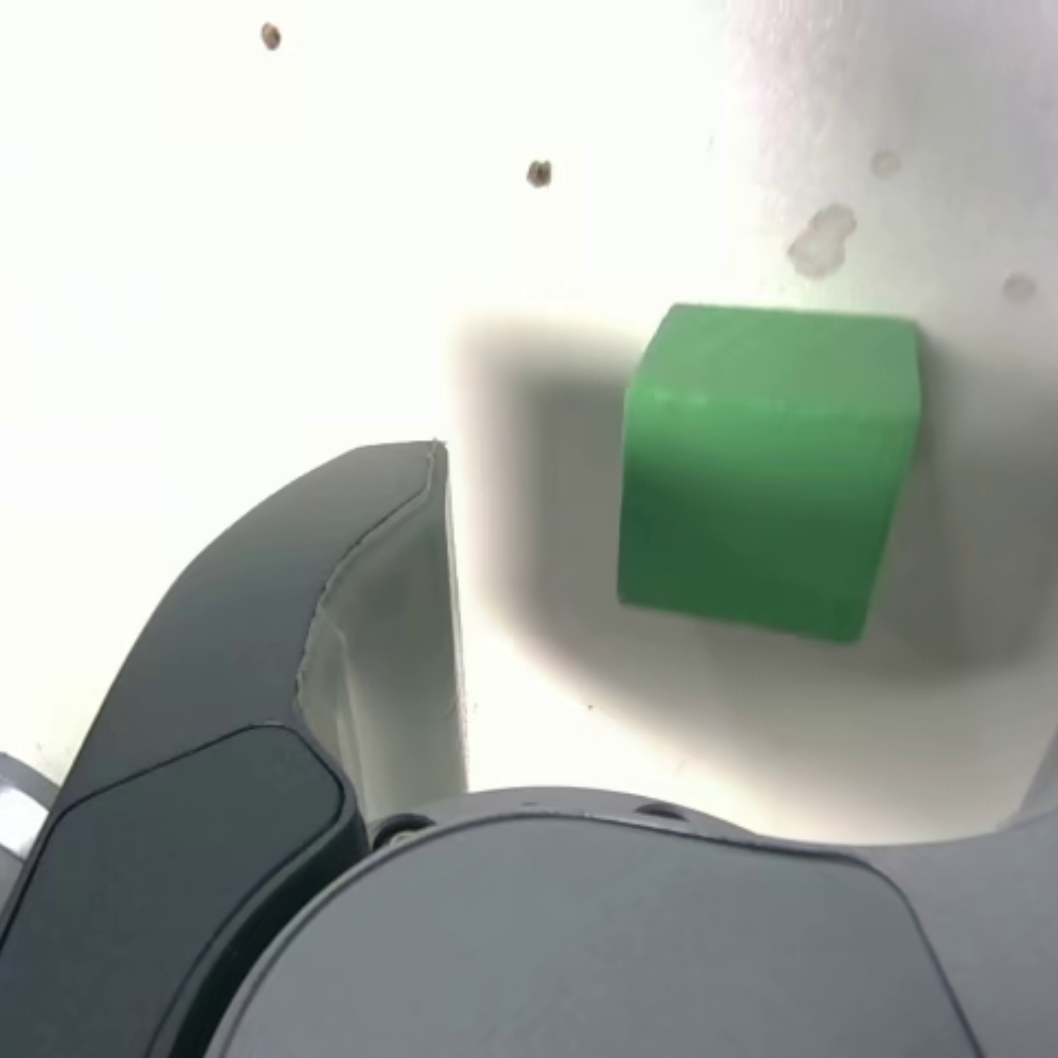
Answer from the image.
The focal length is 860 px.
(1) How wide must the gripper open to fit around the green cube at pixel (x=763, y=470)? Tell me briefly.
Solution: Just about 3.9 centimetres.
(2) What's the camera depth reading for the green cube at pixel (x=763, y=470)? Tell me briefly.
Solution: It's about 12.4 centimetres away.
